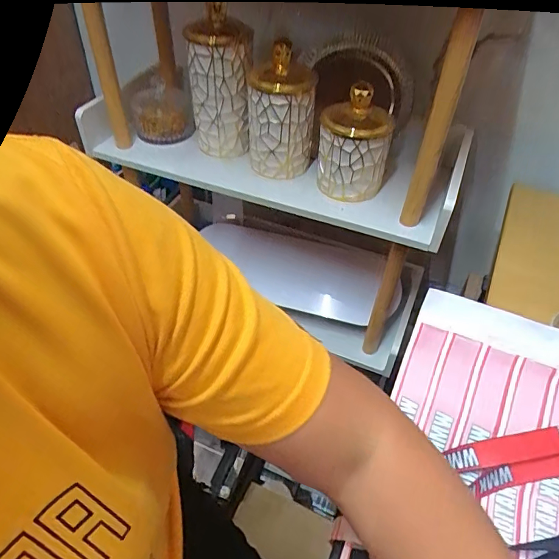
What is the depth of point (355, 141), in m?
0.65
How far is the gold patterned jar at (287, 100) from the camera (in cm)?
75.0
